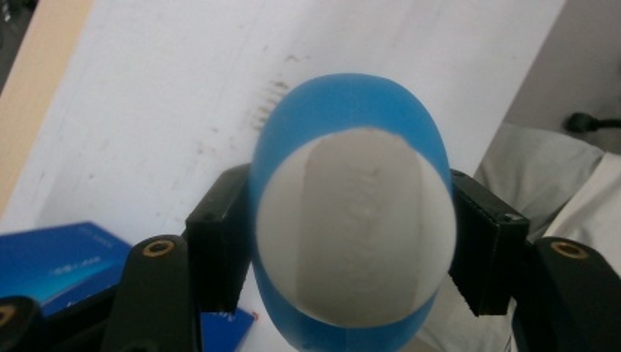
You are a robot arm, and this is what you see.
Let me check the distance from the point at [554, 41] to the bottle at [352, 220]. No need to be exact.
Answer:
126 centimetres.
Who's closer to the camera, the point at [422, 71] or the point at [529, 270]?
Answer:
The point at [529, 270].
How far back from the lens is the bottle at [352, 220]? No need to be exact.
Answer:
6 centimetres.
The point at [563, 84] is how far from the point at [38, 68]? No need to be exact.
Answer:
128 centimetres.
Depth of the point at [38, 68] from the viewer? No need to be exact.
Answer:
41 centimetres.
The point at [529, 270] from the point at [453, 60], distance? No need to be exact.
Answer:
33 centimetres.
